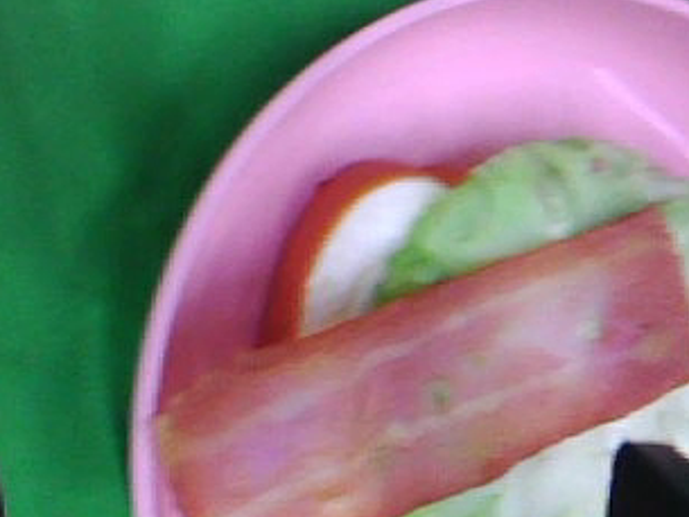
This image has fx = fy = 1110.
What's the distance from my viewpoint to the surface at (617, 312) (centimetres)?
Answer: 25.0 centimetres.
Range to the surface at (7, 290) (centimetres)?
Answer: 22.8 centimetres.
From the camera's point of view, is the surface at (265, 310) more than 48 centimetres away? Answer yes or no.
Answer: No.
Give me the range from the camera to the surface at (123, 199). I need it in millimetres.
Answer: 237 millimetres.
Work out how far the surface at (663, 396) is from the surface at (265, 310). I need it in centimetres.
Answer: 9.1 centimetres.
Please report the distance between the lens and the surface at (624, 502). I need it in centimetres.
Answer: 11.6 centimetres.
